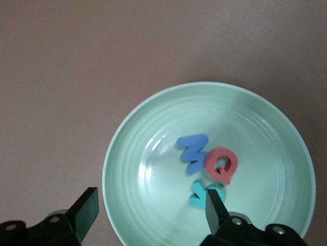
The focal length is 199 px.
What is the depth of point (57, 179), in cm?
23.4
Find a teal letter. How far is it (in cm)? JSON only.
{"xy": [200, 195], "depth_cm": 20.5}
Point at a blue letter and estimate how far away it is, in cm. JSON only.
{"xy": [192, 152], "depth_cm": 20.3}
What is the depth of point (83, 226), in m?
0.124
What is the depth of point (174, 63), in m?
0.214
